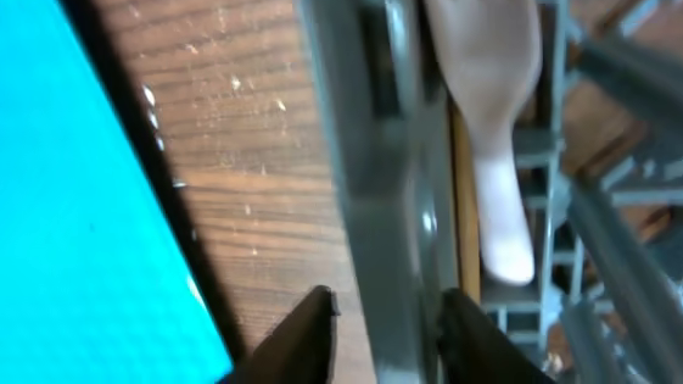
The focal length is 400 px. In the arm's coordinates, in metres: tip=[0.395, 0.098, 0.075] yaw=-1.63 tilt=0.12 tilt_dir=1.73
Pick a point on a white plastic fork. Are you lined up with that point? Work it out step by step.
White plastic fork: pixel (485, 26)
Where the gripper would land: (409, 164)
Error right in the picture ≈ 0.019 m
Error up in the picture ≈ 0.062 m
Picture right, in the arm's axes = (cos(yaw), sin(yaw)) = (cos(-1.63), sin(-1.63)) = (-0.059, -0.998)
Picture up, in the arm's axes = (-sin(yaw), cos(yaw)) = (0.998, -0.059)
Move = error right × picture right + error up × picture up = 0.019 × (-0.059, -0.998) + 0.062 × (0.998, -0.059) = (0.061, -0.023) m
New position = tip + move = (0.395, 0.098) + (0.061, -0.023) = (0.456, 0.075) m
Distance to move = √(0.061² + (-0.023)²) = 0.065 m
Lined up (within 0.02 m)? 0.065 ≥ 0.02, so no
